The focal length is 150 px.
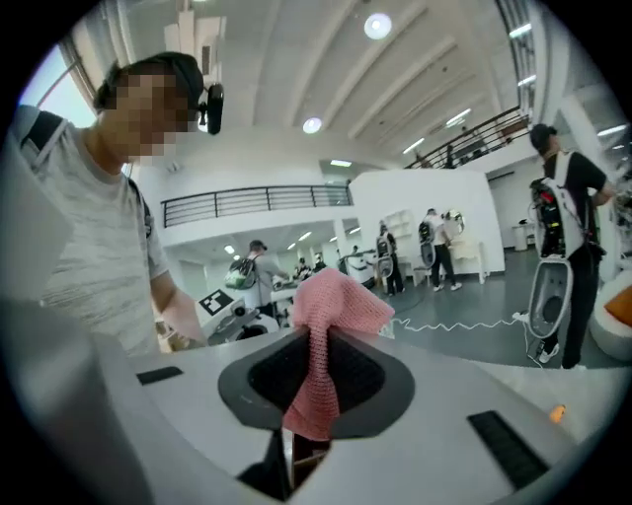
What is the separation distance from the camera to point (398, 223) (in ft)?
12.421

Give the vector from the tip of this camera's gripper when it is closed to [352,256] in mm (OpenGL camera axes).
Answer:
(945, -46, -4125)

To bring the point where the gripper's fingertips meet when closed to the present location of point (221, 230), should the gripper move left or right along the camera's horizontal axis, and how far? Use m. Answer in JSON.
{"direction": "left", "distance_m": 2.639}

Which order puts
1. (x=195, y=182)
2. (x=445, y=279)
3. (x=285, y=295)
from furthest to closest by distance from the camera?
(x=195, y=182), (x=445, y=279), (x=285, y=295)

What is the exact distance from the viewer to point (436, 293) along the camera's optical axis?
8.047ft

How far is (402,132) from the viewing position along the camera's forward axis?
5.151 metres

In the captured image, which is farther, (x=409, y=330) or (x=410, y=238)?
(x=410, y=238)

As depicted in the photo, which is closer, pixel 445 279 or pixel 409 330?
pixel 409 330

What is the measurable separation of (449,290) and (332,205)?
14.239 ft

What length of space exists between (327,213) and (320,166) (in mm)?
2431

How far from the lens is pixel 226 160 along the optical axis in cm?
389.0

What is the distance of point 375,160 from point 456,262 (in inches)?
234.99

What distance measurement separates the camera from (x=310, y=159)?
5.050 metres

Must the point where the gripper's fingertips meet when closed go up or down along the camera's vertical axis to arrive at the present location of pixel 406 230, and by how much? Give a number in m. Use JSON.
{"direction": "up", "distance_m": 0.672}

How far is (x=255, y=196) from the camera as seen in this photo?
4190mm

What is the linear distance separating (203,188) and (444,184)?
20.857 feet

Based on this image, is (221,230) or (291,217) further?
(291,217)

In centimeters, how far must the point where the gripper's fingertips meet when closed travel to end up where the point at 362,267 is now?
438.7

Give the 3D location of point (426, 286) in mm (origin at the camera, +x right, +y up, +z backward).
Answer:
(2488, -772, -3012)

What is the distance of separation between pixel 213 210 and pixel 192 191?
101.8cm

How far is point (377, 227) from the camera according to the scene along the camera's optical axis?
444.3cm

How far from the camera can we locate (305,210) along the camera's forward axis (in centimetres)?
464.6

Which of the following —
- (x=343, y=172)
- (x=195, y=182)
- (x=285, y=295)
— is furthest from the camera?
(x=343, y=172)

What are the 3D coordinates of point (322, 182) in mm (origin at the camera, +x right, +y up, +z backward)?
(108, 2618, -5211)

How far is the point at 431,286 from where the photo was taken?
114.44 inches

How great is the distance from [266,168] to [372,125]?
185.14 inches

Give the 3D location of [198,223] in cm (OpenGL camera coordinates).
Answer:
(-323.3, 81.0, -332.5)
